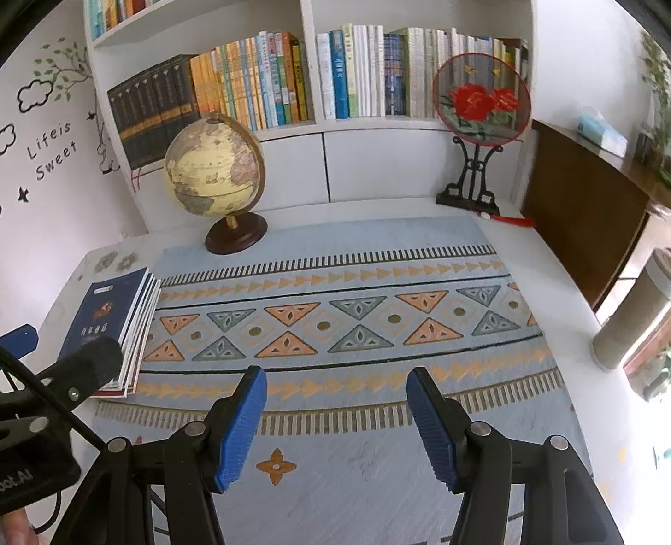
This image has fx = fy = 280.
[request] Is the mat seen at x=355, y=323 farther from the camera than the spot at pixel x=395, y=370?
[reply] yes
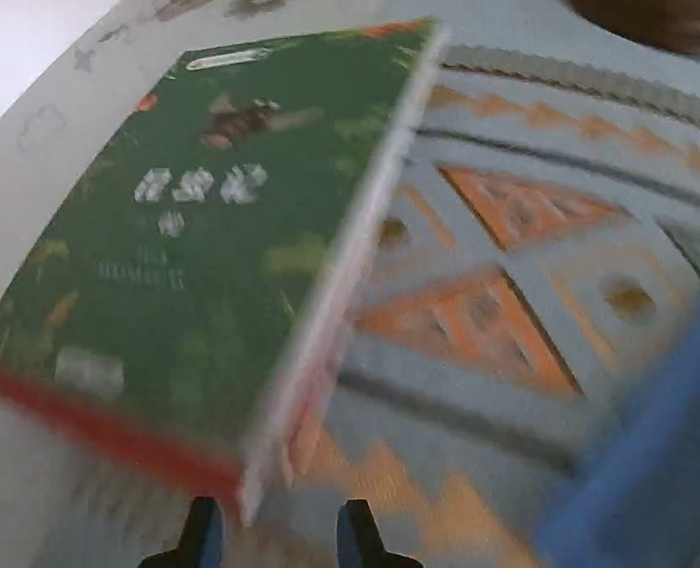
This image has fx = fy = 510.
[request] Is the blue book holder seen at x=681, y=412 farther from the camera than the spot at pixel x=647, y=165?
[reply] no
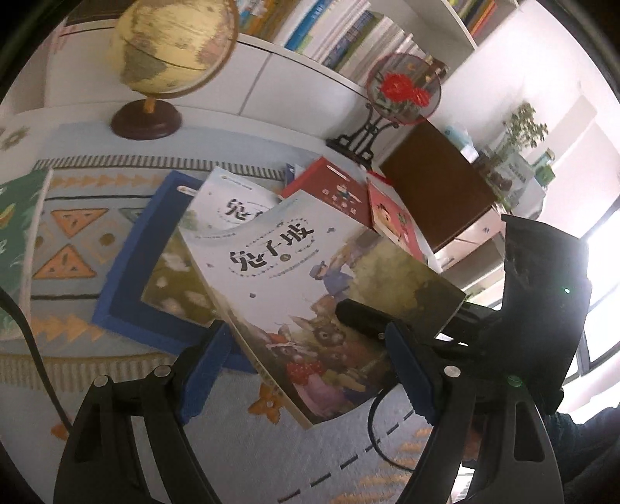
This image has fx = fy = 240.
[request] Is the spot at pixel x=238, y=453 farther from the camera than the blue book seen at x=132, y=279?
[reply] no
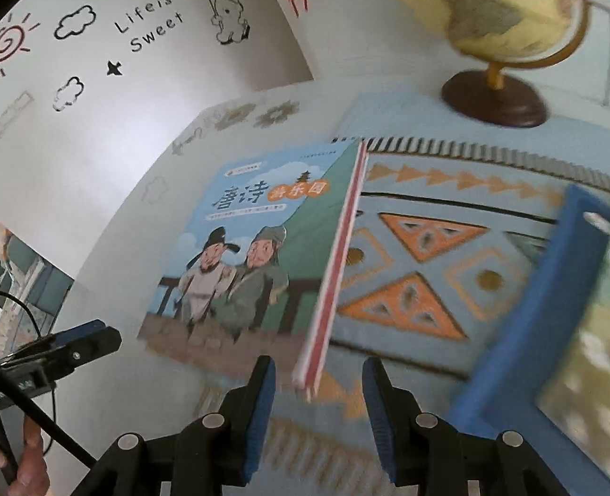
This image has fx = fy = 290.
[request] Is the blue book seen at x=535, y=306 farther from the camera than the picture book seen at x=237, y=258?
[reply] no
